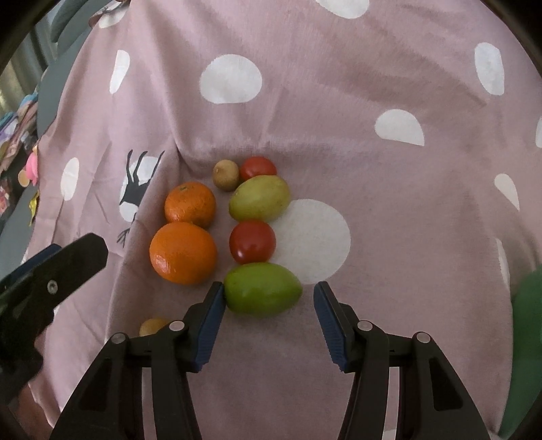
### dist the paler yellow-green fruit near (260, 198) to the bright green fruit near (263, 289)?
6.0 cm

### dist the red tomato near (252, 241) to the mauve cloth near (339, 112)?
16.4 cm

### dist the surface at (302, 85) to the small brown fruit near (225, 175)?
13.0 cm

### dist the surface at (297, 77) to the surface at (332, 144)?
9.5 cm

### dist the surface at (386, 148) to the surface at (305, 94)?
10.0 cm

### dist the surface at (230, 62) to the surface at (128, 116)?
13.0 cm

